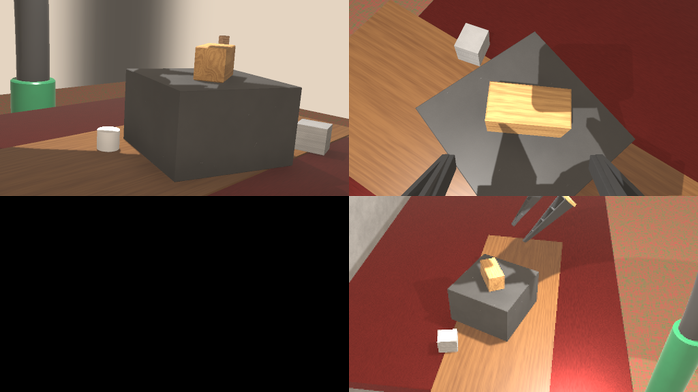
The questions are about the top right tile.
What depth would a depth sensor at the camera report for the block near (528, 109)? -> 19.7 cm.
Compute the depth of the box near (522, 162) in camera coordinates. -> 21.9 cm.
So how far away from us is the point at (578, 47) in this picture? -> 39.3 cm.
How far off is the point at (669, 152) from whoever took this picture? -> 34.1 cm.
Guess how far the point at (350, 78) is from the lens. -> 33.4 cm.
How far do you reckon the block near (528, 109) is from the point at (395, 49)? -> 27.3 cm.
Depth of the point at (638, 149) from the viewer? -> 33.6 cm.
